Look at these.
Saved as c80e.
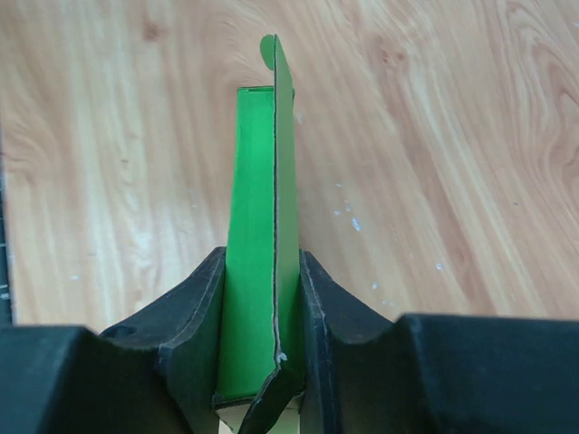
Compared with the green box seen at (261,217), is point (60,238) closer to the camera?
no
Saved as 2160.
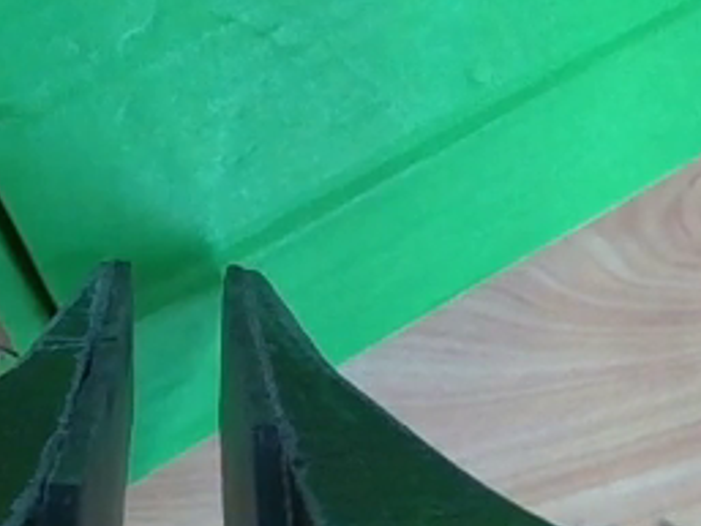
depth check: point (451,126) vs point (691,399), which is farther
point (691,399)
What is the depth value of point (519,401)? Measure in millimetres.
roughly 206mm
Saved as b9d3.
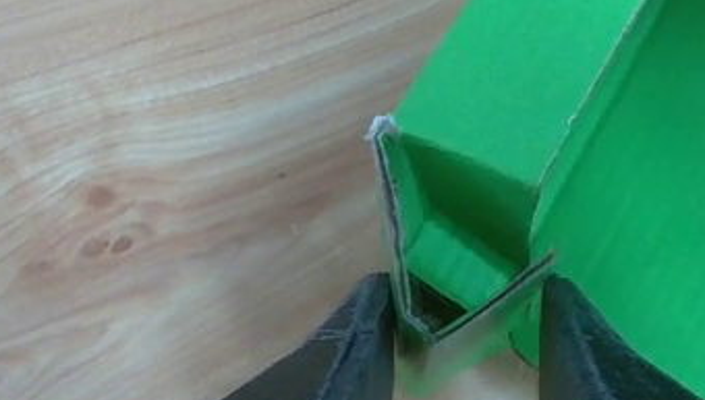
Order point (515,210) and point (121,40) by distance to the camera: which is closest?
point (515,210)
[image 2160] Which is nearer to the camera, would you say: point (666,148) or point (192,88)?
point (192,88)
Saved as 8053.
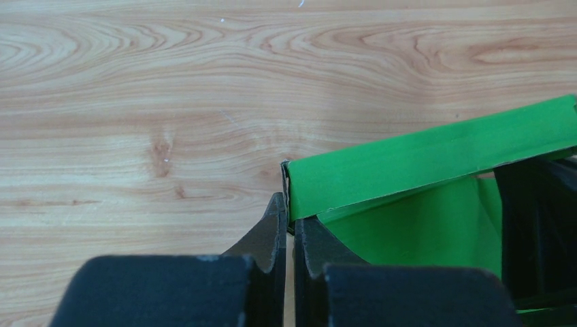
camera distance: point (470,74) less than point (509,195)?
no
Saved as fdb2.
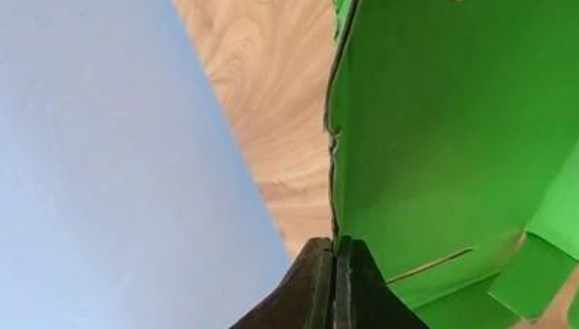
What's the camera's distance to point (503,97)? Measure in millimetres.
roughly 149mm
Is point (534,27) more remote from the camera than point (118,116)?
no
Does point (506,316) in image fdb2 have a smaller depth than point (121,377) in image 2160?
no
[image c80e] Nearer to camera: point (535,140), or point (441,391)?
point (441,391)
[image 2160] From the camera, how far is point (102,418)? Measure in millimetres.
roughly 98mm
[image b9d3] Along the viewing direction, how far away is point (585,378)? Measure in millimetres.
roughly 97mm
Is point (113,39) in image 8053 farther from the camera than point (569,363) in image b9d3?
yes
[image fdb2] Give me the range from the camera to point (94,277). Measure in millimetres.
roughly 684mm
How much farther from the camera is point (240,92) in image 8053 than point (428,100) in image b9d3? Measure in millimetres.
97mm
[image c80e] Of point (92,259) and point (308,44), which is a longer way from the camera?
point (308,44)
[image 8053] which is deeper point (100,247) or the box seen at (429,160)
point (100,247)
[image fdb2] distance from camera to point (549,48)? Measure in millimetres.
roughly 142mm
